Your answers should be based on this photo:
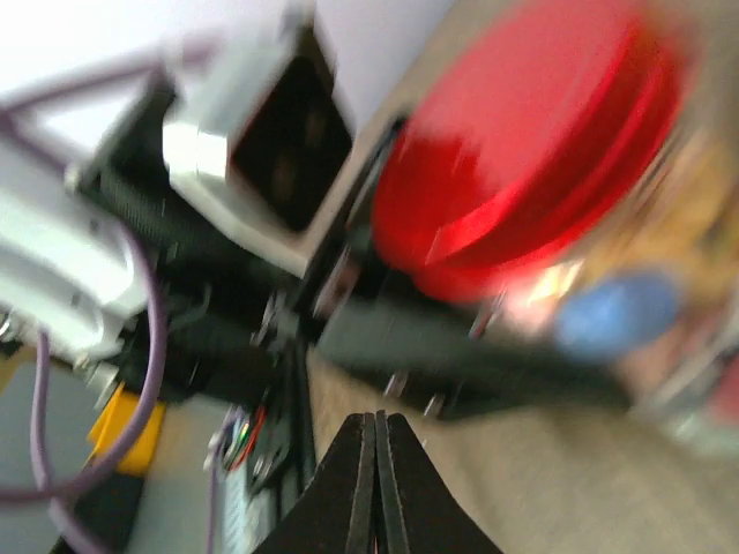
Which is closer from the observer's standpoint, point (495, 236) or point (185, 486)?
point (495, 236)

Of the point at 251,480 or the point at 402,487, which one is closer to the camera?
the point at 402,487

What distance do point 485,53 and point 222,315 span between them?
0.192m

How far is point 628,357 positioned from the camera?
95 millimetres

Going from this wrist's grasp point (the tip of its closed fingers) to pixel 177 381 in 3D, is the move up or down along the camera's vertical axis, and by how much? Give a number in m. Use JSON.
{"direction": "down", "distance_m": 0.047}

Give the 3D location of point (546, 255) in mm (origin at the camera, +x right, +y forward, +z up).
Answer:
(34, 86, 4)

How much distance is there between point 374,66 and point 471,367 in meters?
0.553

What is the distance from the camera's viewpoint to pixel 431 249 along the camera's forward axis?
0.315ft

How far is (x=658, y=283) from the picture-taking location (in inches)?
3.42

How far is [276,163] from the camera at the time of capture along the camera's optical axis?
117mm

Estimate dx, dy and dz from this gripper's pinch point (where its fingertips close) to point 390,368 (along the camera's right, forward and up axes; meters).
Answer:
(0.005, 0.029, 0.009)

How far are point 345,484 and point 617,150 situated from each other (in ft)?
0.229

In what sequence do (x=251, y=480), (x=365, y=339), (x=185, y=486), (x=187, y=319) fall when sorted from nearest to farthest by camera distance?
(x=365, y=339) < (x=187, y=319) < (x=251, y=480) < (x=185, y=486)

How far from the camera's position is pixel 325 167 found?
137mm

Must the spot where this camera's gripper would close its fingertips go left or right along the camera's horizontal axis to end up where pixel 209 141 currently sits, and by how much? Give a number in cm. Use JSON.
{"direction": "left", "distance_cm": 3.8}

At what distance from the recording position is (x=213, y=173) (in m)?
0.106

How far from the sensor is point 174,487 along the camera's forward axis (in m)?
0.535

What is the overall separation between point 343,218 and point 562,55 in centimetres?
9.1

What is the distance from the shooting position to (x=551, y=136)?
7.7 centimetres

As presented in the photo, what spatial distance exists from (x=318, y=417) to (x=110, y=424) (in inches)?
19.04

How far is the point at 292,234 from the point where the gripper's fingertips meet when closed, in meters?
0.064

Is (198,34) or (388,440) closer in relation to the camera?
(388,440)

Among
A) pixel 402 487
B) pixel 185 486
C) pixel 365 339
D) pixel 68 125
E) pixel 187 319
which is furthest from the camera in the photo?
pixel 68 125

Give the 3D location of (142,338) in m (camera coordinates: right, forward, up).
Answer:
(-0.156, 0.312, -0.043)

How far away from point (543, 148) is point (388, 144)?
3.77 inches

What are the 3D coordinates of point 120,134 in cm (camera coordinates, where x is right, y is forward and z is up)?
(-9.7, 17.6, 5.6)

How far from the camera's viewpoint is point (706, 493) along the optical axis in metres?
0.134
